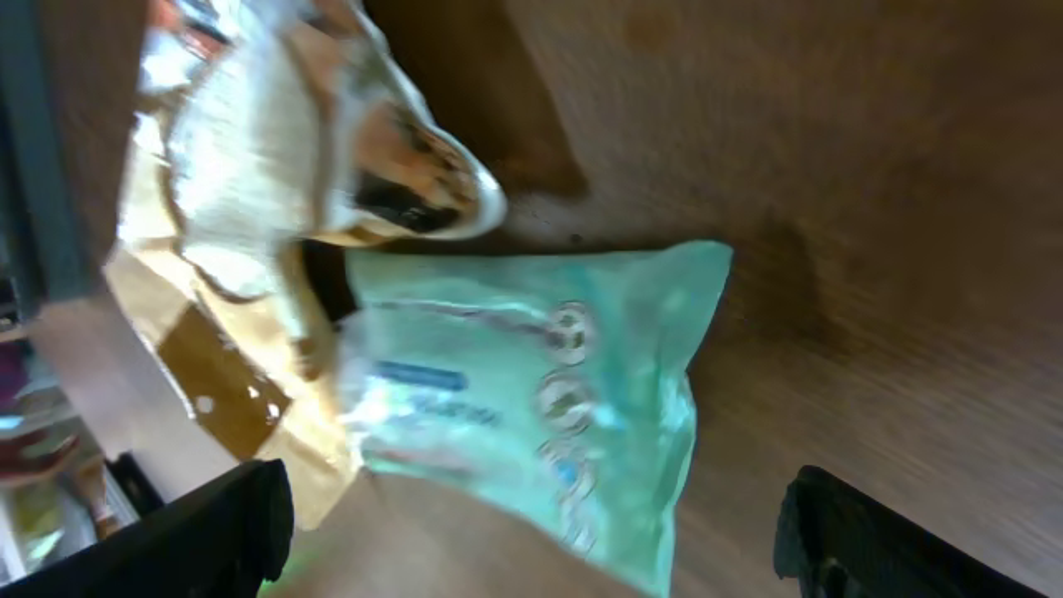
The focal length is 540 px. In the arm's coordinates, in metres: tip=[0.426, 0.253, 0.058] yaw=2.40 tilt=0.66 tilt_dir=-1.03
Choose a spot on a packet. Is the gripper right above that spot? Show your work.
Packet: pixel (532, 399)
Where the gripper would land: (604, 432)
Gap right in the picture ≈ -0.018 m
Gap up in the picture ≈ 0.004 m
Picture right, in the arm's axes = (cos(yaw), sin(yaw)) = (cos(2.40), sin(2.40)) = (-0.737, 0.675)
Picture up, in the arm's axes = (-sin(yaw), cos(yaw)) = (-0.675, -0.737)
Move = gap right × picture right + gap up × picture up = -0.018 × (-0.737, 0.675) + 0.004 × (-0.675, -0.737) = (0.011, -0.015) m
Target = tip + move = (0.426, 0.253) + (0.011, -0.015) = (0.437, 0.238) m
Length of the move = √(0.011² + (-0.015)²) = 0.019 m
Lined up (within 0.02 m)? 0.019 < 0.02, so yes
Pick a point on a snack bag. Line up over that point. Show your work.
Snack bag: pixel (268, 185)
Where the gripper would land: (604, 432)
Gap right in the picture ≈ -0.111 m
Gap up in the picture ≈ 0.049 m
Picture right, in the arm's axes = (cos(yaw), sin(yaw)) = (cos(2.40), sin(2.40)) = (-0.737, 0.675)
Picture up, in the arm's axes = (-sin(yaw), cos(yaw)) = (-0.675, -0.737)
Move = gap right × picture right + gap up × picture up = -0.111 × (-0.737, 0.675) + 0.049 × (-0.675, -0.737) = (0.049, -0.111) m
Target = tip + move = (0.426, 0.253) + (0.049, -0.111) = (0.475, 0.142) m
Length of the move = √(0.049² + (-0.111)²) = 0.121 m
Lined up before the move (within 0.02 m)? 0.121 ≥ 0.02, so no
